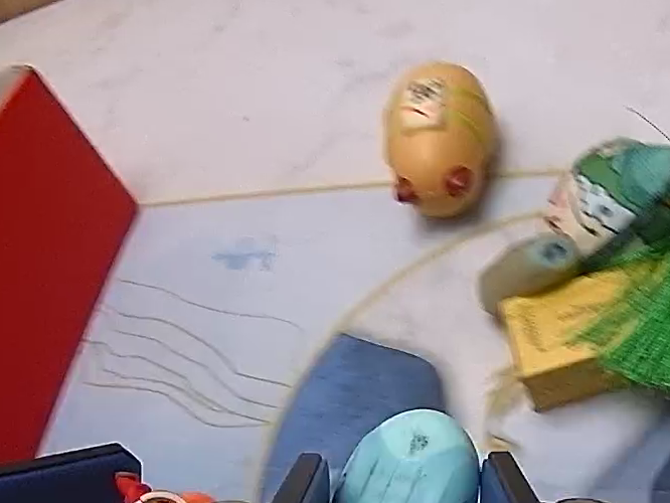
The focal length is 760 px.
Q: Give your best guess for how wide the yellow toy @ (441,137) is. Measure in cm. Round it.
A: 5 centimeters
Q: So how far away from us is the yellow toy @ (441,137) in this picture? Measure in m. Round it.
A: 0.30 meters
